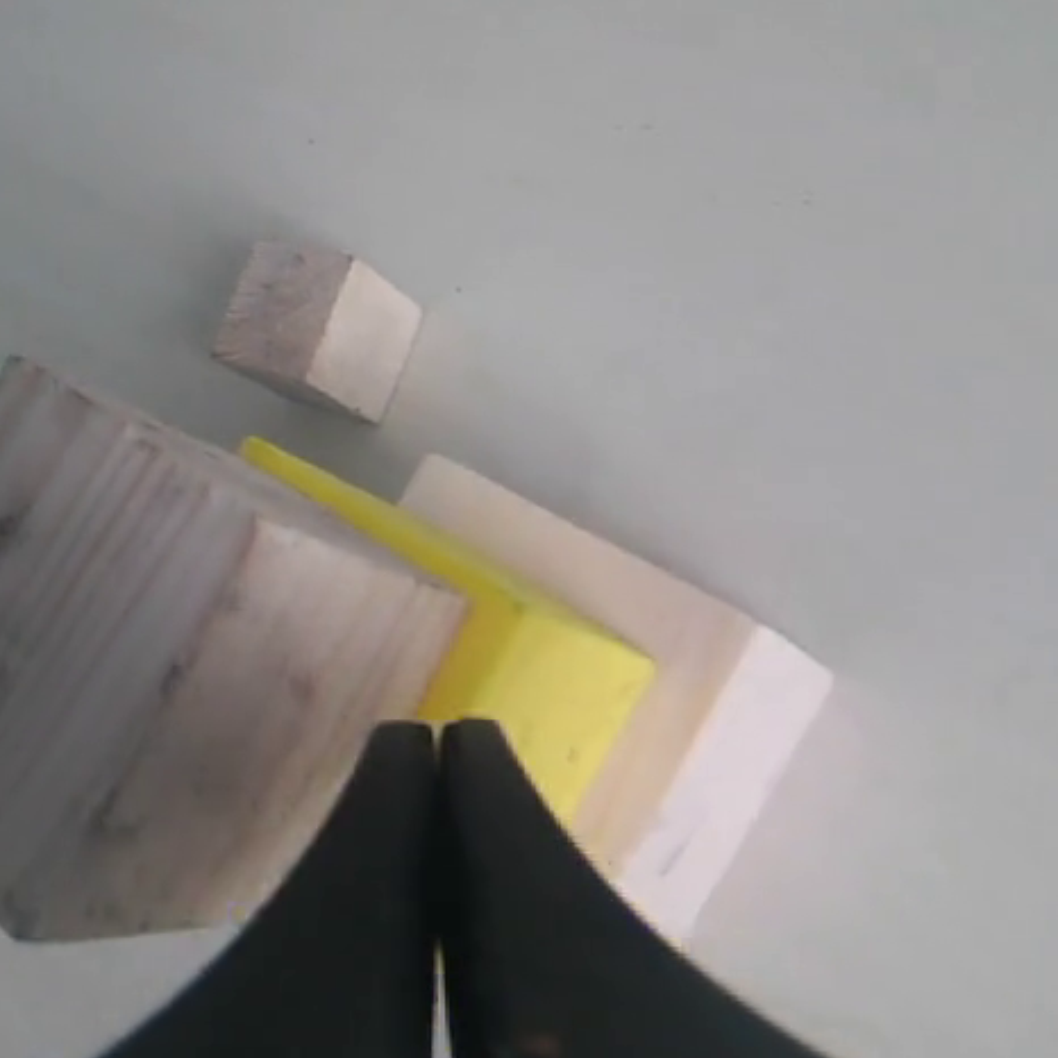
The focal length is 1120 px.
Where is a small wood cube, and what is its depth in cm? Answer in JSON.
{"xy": [318, 328], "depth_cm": 31.2}
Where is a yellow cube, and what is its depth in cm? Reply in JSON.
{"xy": [530, 664], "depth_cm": 15.7}
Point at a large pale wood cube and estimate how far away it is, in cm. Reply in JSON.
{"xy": [116, 668], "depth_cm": 11.7}
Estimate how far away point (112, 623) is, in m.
0.118
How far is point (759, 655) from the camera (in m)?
0.201
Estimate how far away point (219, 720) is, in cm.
12.1
